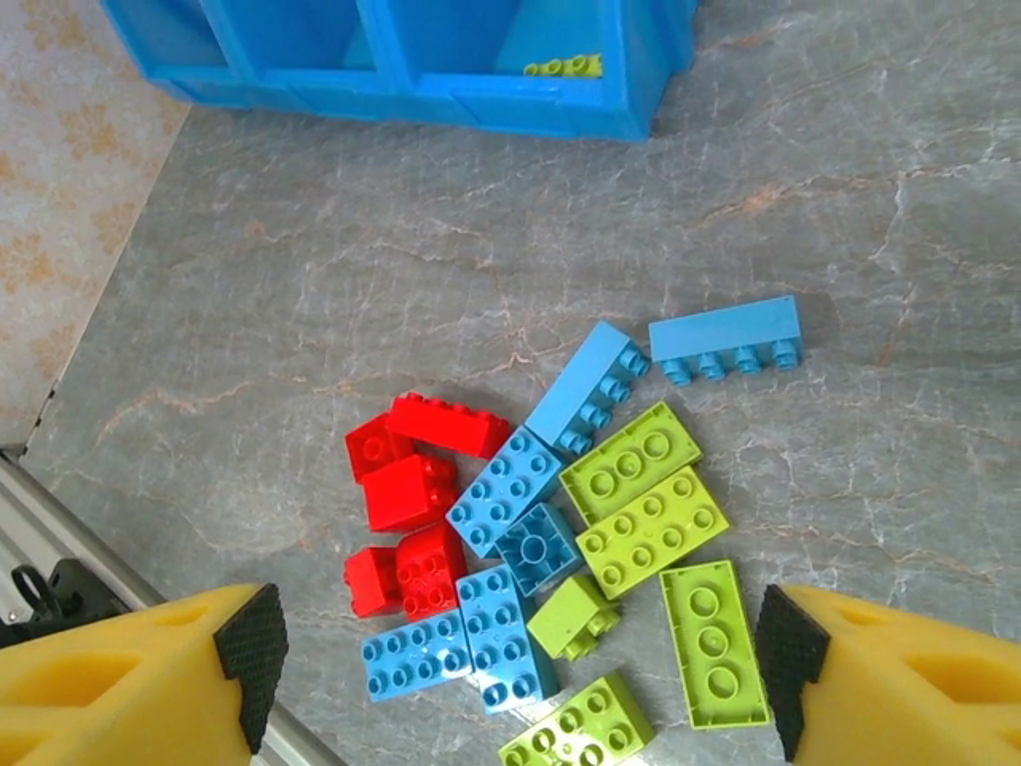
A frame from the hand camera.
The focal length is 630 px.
Question: If the red lego located at (434, 422) is tapped gently on its right side as the camera sees it, so it shifts a bit, are the green lego located at (725, 694) and the red lego located at (434, 422) further apart or closer together afterwards?
a. further apart
b. closer together
Answer: a

Question: If you slide a card upward over the picture from the bottom, which of the green lego located at (725, 694) or the lime brick located at (675, 517) disappears later?
a. the green lego
b. the lime brick
Answer: b

Question: Turn the image a quarter turn anticlockwise: which of the green lego located at (725, 694) or the lime brick located at (675, 517) is then nearer the left-hand edge?
a. the lime brick
b. the green lego
Answer: a

Question: A person stands opposite the camera, facing it. Is 'reach left from the lime brick located at (675, 517)' the right advice for getting the red lego located at (434, 422)?
a. yes
b. no
Answer: b

